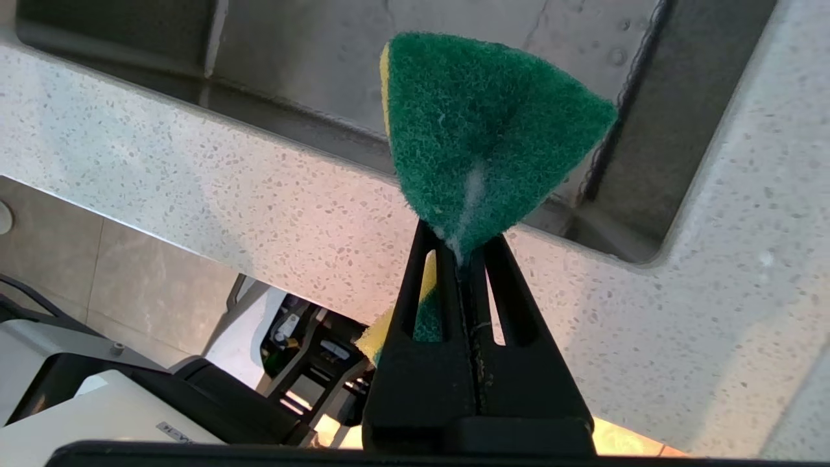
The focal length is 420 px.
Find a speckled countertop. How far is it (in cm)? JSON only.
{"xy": [272, 213], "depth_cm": 29.4}
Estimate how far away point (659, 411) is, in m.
0.270
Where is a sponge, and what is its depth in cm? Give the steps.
Position in the image: (484, 140)
Endpoints: (407, 32), (547, 197)
Size in pixels = √((547 − 407)² + (197 − 32)²) = 216 px
Real size ≈ 5.1 cm
Depth = focal length × real size / size in pixels = 420 × 5.1 / 216 = 9.9 cm
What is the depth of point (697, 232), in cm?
24.8
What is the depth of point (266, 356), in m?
1.046
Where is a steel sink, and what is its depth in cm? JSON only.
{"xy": [453, 25], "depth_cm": 44.9}
